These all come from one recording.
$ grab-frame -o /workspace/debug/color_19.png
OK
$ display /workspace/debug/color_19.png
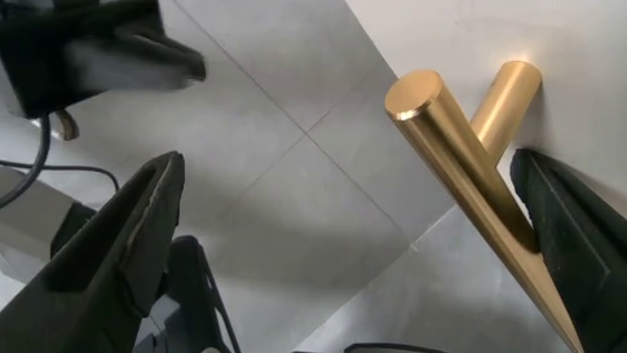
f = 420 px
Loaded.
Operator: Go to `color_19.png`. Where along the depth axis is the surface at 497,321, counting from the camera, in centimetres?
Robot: 71.4 cm
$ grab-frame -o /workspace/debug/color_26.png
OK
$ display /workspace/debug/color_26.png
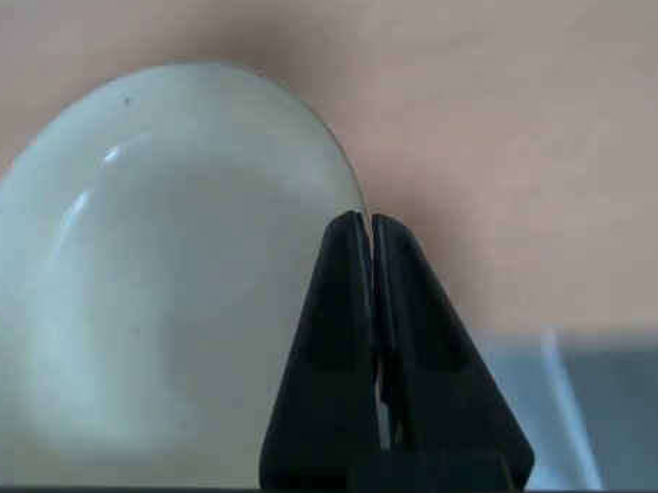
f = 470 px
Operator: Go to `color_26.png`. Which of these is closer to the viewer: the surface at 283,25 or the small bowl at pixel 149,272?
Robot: the small bowl at pixel 149,272
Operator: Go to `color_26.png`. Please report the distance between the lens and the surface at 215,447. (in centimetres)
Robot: 15.2 cm
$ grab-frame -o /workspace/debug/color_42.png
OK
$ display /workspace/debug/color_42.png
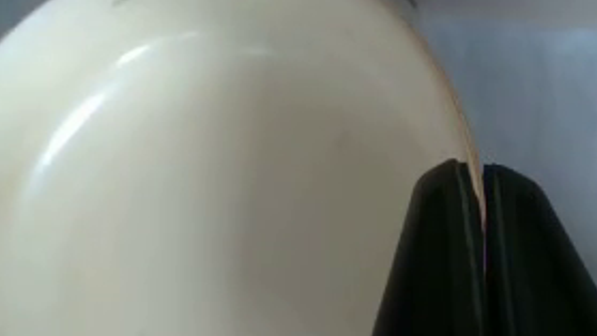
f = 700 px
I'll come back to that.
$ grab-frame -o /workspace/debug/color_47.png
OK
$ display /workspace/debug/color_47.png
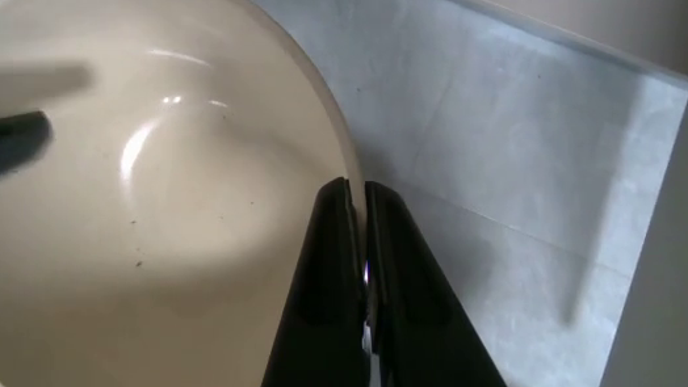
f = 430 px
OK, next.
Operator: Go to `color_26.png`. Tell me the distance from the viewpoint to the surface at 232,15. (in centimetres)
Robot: 22.3 cm
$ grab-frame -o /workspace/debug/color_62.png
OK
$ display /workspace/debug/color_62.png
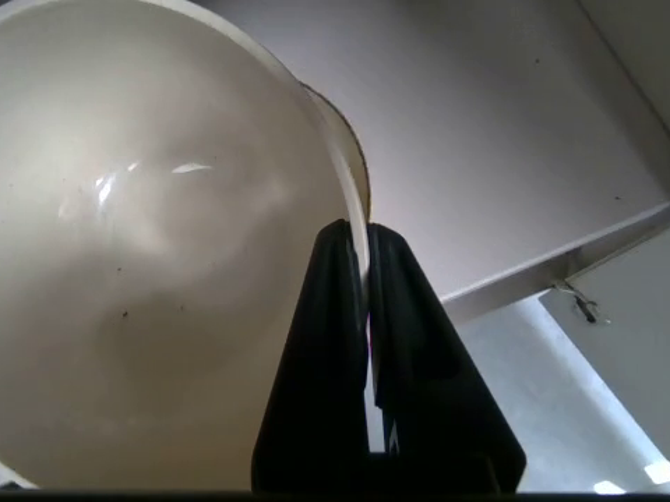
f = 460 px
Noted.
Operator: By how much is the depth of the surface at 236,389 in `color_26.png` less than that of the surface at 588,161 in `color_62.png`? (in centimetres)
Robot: 5.7 cm
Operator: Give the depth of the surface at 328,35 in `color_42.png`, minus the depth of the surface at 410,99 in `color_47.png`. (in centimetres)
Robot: -48.6 cm
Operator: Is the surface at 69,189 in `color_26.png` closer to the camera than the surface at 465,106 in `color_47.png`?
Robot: yep
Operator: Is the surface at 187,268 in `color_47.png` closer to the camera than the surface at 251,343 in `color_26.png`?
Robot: nope
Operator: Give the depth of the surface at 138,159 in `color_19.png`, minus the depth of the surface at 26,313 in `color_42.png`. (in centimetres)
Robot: 42.1 cm
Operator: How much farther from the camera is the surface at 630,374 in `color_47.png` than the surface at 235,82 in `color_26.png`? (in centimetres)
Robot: 33.7 cm
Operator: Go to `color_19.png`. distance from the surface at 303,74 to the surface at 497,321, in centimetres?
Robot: 52.0 cm
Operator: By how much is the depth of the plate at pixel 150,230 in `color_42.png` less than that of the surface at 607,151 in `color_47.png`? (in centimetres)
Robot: 44.8 cm
